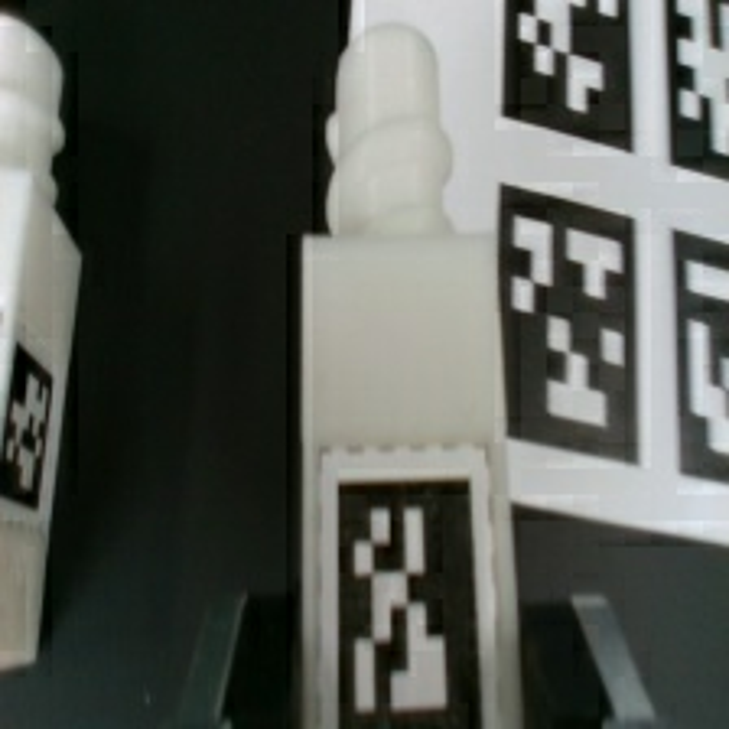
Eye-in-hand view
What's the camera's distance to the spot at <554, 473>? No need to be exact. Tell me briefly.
Close to 16 centimeters.
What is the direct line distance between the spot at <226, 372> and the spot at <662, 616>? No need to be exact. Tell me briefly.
Roughly 14 centimeters in a straight line.
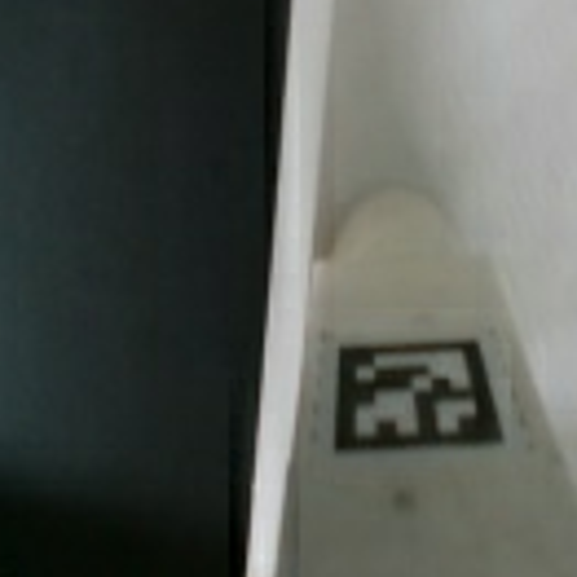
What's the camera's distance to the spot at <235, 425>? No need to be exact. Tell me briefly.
Close to 16 centimeters.
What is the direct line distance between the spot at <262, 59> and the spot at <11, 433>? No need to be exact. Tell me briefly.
Roughly 7 centimeters in a straight line.
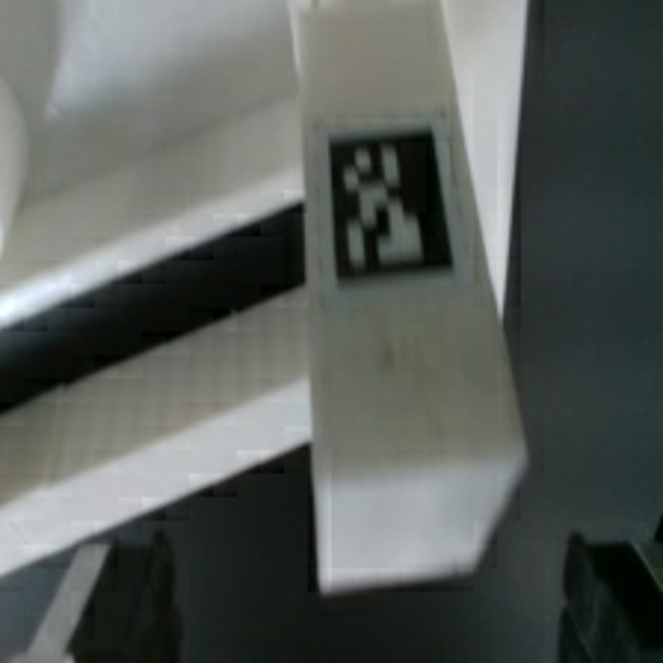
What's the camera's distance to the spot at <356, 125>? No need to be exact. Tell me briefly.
Close to 9 centimeters.
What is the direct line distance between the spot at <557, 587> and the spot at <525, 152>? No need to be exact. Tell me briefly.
Roughly 23 centimeters in a straight line.
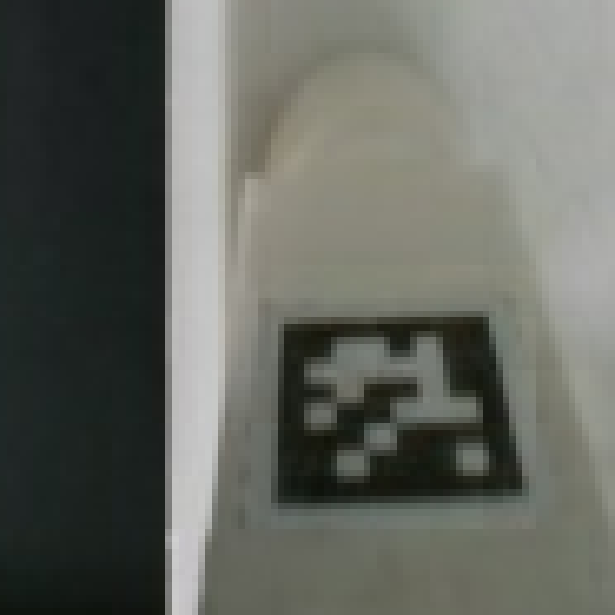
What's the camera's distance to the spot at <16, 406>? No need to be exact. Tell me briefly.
Close to 16 centimeters.
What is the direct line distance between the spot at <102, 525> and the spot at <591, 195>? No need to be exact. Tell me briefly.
Roughly 8 centimeters in a straight line.
